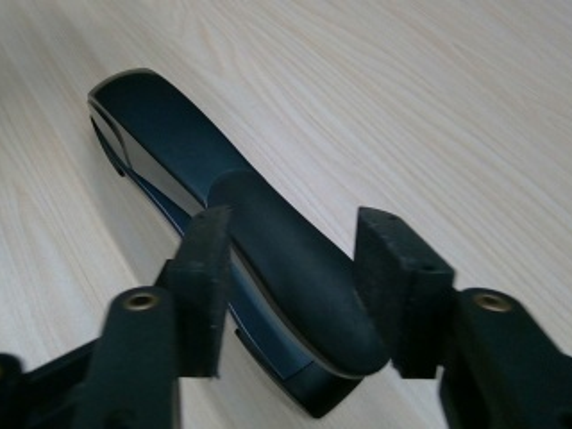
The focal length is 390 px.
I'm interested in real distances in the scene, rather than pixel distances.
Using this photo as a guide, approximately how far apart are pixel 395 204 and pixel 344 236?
4.5 centimetres

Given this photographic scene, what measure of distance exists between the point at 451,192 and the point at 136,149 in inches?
8.29

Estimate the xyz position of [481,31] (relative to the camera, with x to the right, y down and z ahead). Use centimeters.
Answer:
(17.6, -16.6, 36.2)

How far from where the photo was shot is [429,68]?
334mm

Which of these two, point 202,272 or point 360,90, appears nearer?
point 202,272

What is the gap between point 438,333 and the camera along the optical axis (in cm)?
7.7

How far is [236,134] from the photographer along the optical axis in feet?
0.933

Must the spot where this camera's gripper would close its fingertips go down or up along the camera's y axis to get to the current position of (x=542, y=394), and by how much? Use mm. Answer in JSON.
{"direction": "down", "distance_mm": 17}

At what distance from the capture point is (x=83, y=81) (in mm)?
293

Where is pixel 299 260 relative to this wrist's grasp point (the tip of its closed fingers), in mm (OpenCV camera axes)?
(3, 10, 29)

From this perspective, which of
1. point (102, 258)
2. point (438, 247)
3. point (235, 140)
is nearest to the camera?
point (102, 258)

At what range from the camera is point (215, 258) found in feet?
0.248

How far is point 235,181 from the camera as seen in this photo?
0.165 m

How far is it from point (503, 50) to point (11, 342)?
431 mm

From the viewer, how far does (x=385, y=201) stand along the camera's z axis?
0.270 meters

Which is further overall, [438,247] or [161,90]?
[438,247]

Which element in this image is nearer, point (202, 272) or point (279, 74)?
point (202, 272)

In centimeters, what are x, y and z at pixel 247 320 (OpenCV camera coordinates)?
(-2.1, 5.7, 20.8)

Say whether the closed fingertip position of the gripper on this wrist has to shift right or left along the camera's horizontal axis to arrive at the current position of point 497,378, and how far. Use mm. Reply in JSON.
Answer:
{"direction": "right", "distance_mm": 28}

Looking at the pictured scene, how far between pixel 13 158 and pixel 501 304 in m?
0.300

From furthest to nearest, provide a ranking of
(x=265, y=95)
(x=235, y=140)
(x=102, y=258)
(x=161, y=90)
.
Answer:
(x=265, y=95), (x=235, y=140), (x=102, y=258), (x=161, y=90)

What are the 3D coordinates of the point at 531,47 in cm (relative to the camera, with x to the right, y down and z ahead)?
(21.7, -14.8, 35.7)

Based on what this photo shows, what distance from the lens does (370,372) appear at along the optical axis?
0.417 feet

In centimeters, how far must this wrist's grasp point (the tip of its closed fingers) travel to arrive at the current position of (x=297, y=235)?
3.6

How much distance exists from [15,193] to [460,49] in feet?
1.218

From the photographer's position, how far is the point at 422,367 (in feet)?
0.261

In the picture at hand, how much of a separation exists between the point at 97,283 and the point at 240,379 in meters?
0.102
